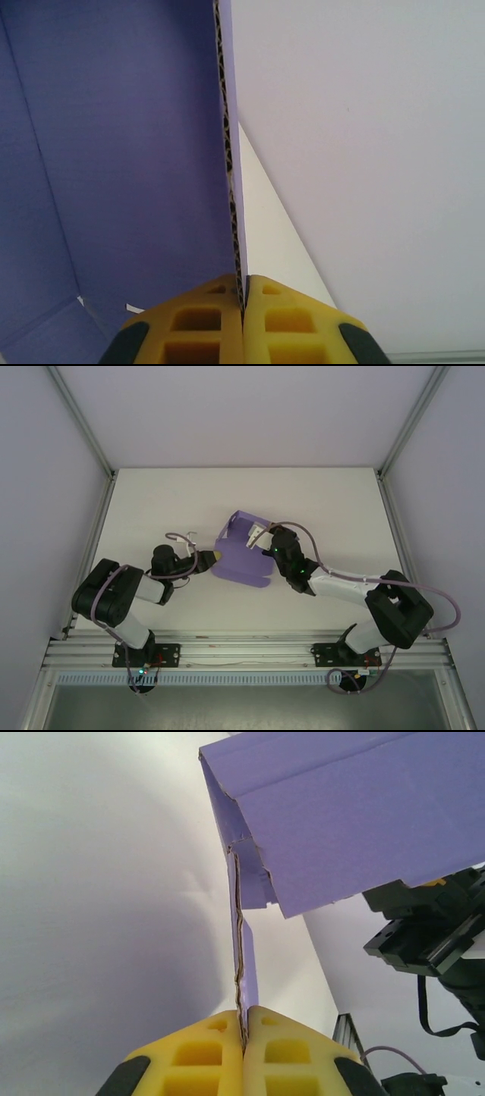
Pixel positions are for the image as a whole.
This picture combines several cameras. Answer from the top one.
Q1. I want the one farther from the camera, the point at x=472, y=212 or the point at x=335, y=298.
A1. the point at x=335, y=298

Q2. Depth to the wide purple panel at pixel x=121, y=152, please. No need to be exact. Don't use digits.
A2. fourteen centimetres

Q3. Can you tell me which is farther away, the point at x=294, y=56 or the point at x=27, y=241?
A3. the point at x=294, y=56

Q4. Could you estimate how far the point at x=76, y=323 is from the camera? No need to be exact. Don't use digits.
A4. eighteen centimetres

